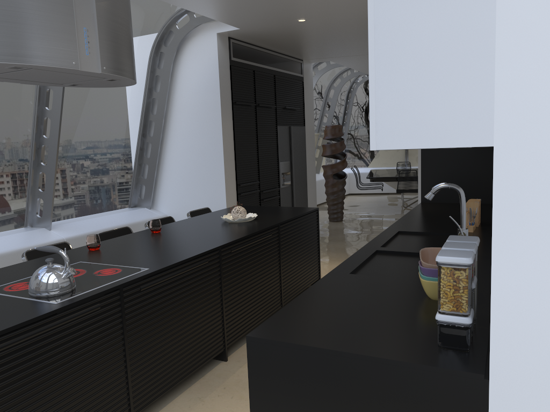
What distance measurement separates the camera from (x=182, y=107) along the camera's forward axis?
20.3 feet

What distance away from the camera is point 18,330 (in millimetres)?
1979

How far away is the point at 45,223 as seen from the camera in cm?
519

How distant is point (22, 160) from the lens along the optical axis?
4978 millimetres

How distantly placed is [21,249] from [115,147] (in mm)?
1884

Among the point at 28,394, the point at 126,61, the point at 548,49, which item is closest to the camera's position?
the point at 548,49

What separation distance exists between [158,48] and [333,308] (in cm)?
510

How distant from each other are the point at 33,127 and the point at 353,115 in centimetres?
949

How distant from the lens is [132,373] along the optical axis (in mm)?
2594

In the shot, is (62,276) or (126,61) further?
(126,61)

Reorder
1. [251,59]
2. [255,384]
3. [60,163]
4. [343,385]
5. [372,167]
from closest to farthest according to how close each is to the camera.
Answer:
1. [343,385]
2. [255,384]
3. [60,163]
4. [251,59]
5. [372,167]

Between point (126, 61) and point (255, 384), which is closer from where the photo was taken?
point (255, 384)

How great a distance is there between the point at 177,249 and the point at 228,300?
55 cm

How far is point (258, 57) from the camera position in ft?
24.8

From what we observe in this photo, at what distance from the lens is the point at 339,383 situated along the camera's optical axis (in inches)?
63.3

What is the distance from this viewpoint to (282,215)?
4.55 meters

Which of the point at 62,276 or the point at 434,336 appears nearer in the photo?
the point at 434,336

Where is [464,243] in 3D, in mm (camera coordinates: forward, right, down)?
(1703, 677, 133)

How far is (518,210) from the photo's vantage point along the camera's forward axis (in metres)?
1.31

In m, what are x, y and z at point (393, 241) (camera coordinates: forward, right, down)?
(3.32, 0.83, 0.25)

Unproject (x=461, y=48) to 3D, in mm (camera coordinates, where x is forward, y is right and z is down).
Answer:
(1303, 510, -431)

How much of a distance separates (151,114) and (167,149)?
507 mm

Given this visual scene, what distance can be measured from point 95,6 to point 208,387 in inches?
91.7
